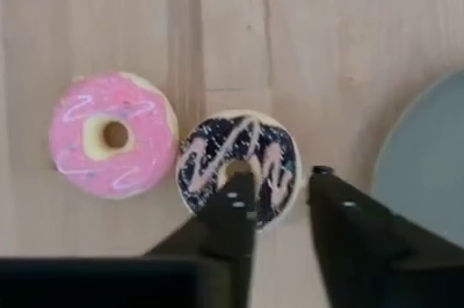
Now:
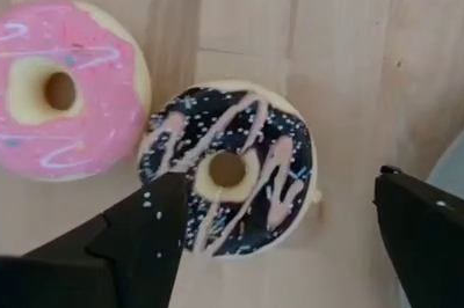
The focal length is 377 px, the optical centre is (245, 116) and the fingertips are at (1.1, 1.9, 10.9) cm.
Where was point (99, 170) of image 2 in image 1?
[151, 185]
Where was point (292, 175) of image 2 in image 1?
[283, 168]
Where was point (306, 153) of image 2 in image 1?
[291, 152]
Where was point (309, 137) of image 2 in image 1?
[291, 140]
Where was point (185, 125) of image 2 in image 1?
[205, 145]
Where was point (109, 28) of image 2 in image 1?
[145, 87]
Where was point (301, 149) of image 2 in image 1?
[286, 150]
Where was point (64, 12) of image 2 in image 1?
[114, 81]
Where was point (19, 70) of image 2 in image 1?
[88, 124]
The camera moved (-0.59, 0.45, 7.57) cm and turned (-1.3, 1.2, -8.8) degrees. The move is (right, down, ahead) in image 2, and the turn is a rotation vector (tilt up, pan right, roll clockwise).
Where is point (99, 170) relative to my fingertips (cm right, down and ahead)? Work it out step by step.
In image 1: (151, 185)
Lens distortion: small
Corrected for the turn = (151, 185) rotated by (1.3, -1.2, 8.8) degrees = (134, 161)
Disparity in x = 134 - 99 = 35 px
Pixels from centre = 134 - 245 = -111 px
Depth = (focal length × move right - pixels from centre × move ahead) / disparity = (377 × (-0.59) - (-111) × 7.57) / 35 = (-222.43 - (-840.27)) / 35 = 617.84 / 35 = 17.7 cm
Right of the camera = (x - centre x) × depth / focal length = (99 - 245) × 17.7 / 377 = -6.9 cm
Down from the camera = (y - centre y) × depth / focal length = (170 - 116) × 17.7 / 377 = 2.5 cm
Offset = (right, down, depth) - fingertips = (-6.9, 2.5, 17.7) - (1.1, 1.9, 10.9) = (-8.0, 0.6, 6.8) cm
Between the fingers? no
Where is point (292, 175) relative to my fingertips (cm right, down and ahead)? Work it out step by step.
In image 1: (283, 168)
Lens distortion: small
Corrected for the turn = (283, 168) rotated by (1.3, -1.2, 8.8) degrees = (267, 164)
Disparity in x = 267 - 292 = -25 px
Pixels from centre = 267 - 245 = 22 px
Depth = (focal length × move right - pixels from centre × move ahead) / disparity = (377 × (-0.59) - 22 × 7.57) / (-25) = (-222.43 - 166.54) / (-25) = -388.97 / (-25) = 15.6 cm
Right of the camera = (x - centre x) × depth / focal length = (292 - 245) × 15.6 / 377 = 1.9 cm
Down from the camera = (y - centre y) × depth / focal length = (175 - 116) × 15.6 / 377 = 2.4 cm
Offset = (right, down, depth) - fingertips = (1.9, 2.4, 15.6) - (1.1, 1.9, 10.9) = (0.8, 0.5, 4.7) cm
Between the fingers? no
